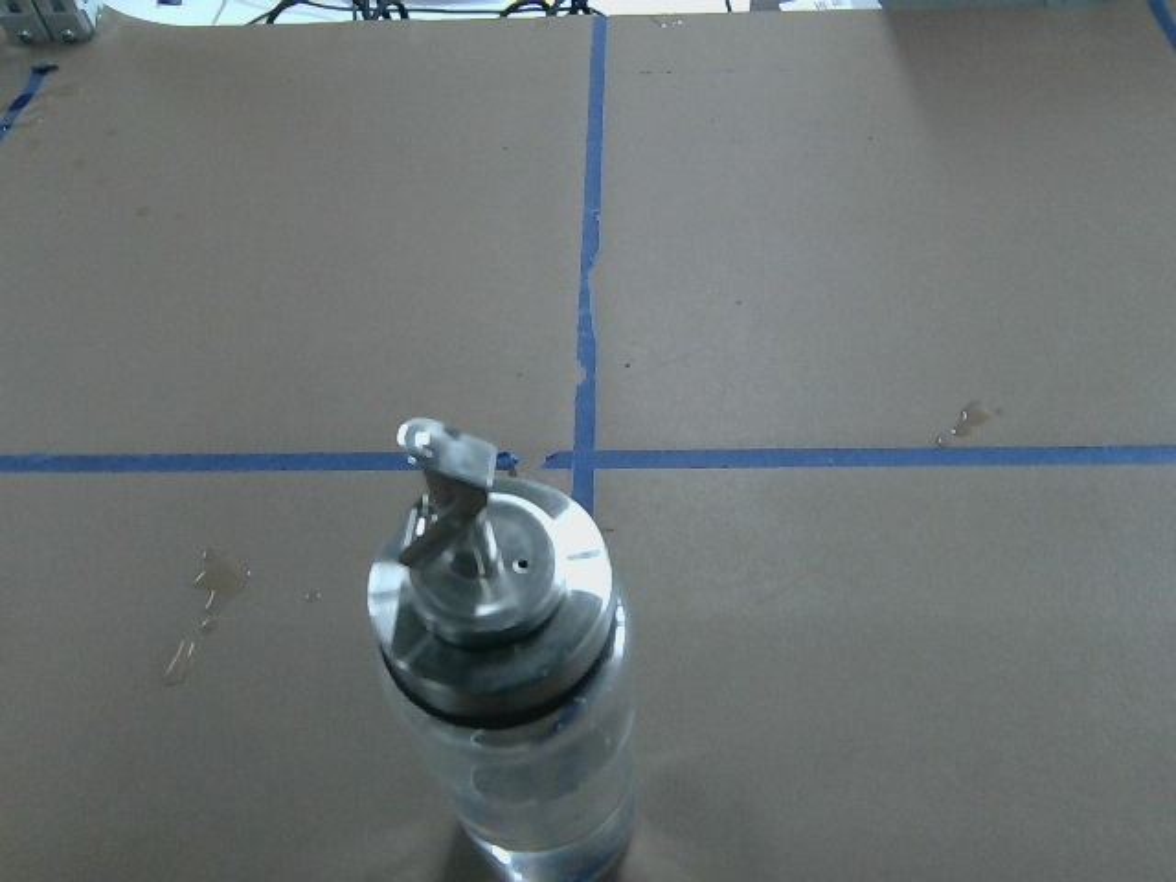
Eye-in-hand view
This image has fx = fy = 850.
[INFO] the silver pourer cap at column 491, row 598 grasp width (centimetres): 5.0
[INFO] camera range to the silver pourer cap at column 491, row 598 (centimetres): 16.6
